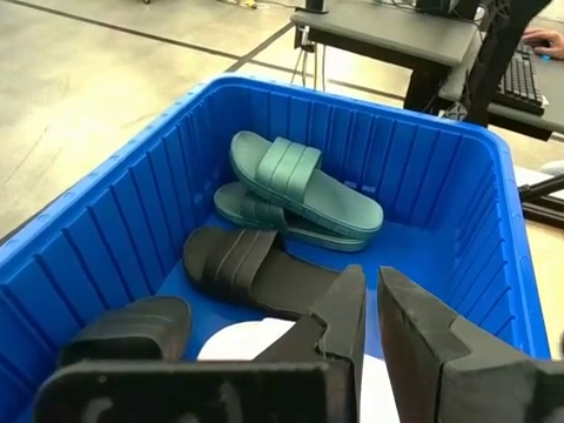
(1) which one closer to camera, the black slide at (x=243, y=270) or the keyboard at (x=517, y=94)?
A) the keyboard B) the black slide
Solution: B
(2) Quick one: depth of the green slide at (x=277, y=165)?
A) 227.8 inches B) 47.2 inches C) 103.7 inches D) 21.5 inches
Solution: D
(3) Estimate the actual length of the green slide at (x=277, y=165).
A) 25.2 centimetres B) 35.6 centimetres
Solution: A
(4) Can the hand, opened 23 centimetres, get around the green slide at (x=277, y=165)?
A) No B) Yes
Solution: B
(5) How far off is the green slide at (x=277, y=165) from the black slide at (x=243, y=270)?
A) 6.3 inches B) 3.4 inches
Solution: A
